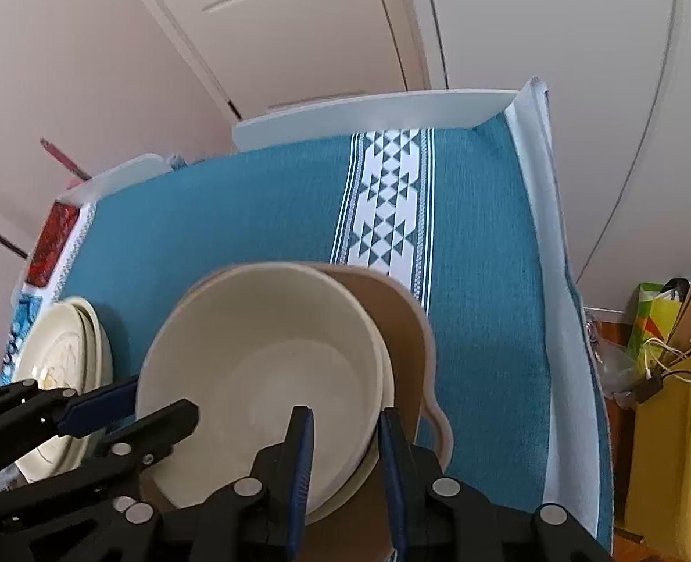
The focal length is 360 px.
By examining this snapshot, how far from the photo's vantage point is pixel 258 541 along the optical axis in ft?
0.180

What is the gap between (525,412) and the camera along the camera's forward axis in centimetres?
14.4

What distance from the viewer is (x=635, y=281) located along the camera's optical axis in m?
0.560

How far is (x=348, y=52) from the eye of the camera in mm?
1021

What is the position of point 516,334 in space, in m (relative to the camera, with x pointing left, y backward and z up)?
(-0.087, -0.165, -0.025)

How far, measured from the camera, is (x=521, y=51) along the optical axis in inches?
12.13

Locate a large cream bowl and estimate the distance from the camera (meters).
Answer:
(272,373), 0.136 meters

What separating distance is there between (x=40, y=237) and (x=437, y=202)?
0.515 meters

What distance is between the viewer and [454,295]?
18.6 centimetres

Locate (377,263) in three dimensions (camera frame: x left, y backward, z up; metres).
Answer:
(-0.019, -0.211, 0.010)

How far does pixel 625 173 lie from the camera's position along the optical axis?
392 millimetres

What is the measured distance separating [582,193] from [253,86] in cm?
120.4

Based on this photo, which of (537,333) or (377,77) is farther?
(377,77)

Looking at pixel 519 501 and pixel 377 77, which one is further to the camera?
pixel 377 77

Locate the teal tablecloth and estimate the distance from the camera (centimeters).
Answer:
(487, 280), 18.5 centimeters

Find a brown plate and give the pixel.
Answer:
(405,327)

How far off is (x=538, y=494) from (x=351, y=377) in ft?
0.341

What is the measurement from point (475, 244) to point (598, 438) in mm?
127

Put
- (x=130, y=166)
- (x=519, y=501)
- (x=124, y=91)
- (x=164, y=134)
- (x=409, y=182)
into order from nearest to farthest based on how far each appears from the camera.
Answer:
(x=519, y=501)
(x=409, y=182)
(x=130, y=166)
(x=124, y=91)
(x=164, y=134)

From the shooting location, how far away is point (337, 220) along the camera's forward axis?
0.237 meters
